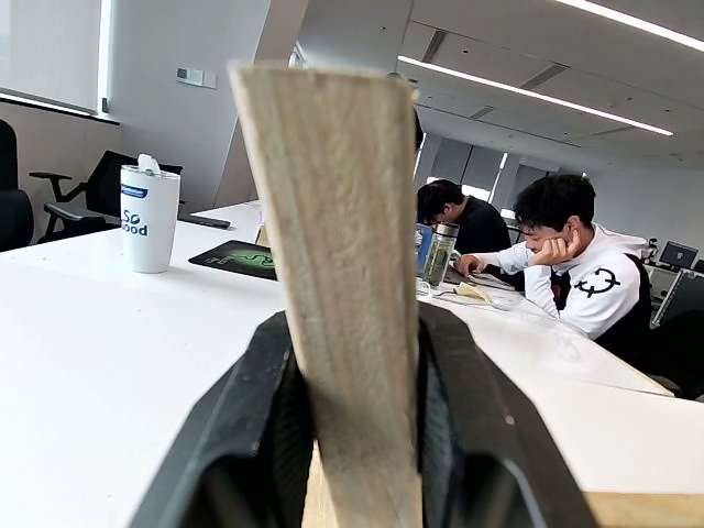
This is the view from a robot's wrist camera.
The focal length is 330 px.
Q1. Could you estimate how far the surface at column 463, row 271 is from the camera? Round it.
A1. 107 centimetres.

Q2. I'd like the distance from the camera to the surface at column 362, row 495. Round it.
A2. 8 centimetres.

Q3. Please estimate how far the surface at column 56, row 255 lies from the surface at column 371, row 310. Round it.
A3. 67 centimetres.

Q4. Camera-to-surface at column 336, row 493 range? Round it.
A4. 8 centimetres.

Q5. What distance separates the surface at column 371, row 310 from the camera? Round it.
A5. 6 centimetres.

